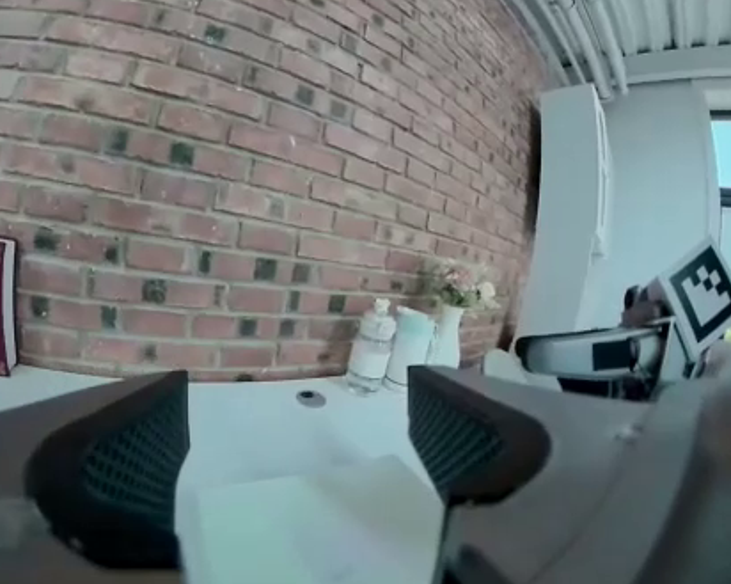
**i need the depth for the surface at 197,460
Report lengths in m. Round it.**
0.29 m

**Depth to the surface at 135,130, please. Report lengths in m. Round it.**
0.25 m

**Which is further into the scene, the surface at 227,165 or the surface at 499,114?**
the surface at 499,114

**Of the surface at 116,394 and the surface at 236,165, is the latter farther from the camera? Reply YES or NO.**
YES

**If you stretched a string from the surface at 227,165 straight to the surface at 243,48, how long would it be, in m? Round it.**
0.23 m

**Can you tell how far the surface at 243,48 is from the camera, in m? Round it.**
0.31 m

